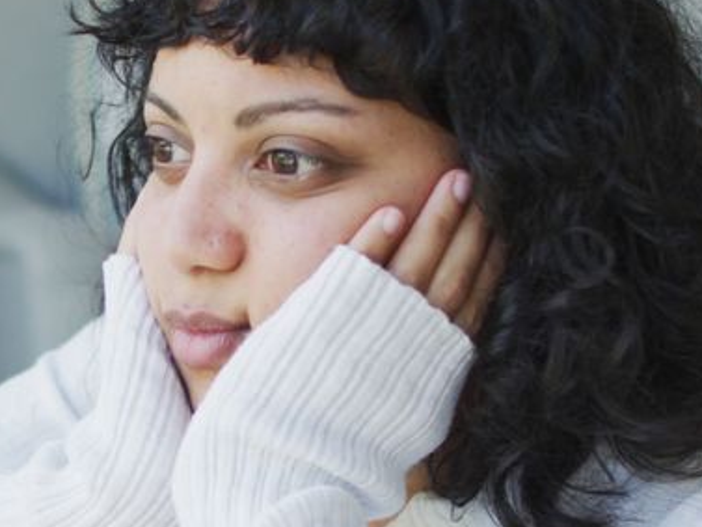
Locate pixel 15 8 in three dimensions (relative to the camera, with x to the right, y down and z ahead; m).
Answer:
(-0.47, -0.36, 2.71)

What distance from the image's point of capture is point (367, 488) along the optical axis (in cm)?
87

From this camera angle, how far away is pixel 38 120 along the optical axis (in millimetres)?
2711

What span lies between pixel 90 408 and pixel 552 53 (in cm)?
40

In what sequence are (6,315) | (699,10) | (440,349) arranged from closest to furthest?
(440,349)
(699,10)
(6,315)

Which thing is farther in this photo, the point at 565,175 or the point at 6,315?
the point at 6,315

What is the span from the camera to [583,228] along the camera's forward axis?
92cm

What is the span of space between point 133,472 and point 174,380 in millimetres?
50

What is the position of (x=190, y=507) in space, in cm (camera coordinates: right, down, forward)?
(-7, 11, 84)

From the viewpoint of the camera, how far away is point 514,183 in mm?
919

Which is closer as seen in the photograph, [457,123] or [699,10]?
[457,123]

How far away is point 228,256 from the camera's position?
0.93 m

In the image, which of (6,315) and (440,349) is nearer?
(440,349)

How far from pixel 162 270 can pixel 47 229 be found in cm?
133

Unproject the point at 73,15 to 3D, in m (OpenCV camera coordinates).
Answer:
(-0.16, -0.14, 1.09)

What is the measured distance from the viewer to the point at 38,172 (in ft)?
8.78

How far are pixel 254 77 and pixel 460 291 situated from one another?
14cm

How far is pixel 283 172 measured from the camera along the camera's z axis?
3.06ft

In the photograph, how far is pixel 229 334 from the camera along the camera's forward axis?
943mm

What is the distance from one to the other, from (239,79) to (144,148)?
0.25 meters

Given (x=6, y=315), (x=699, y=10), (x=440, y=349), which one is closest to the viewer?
(x=440, y=349)

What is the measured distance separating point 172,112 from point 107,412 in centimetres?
15

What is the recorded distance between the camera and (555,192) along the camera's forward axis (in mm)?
922
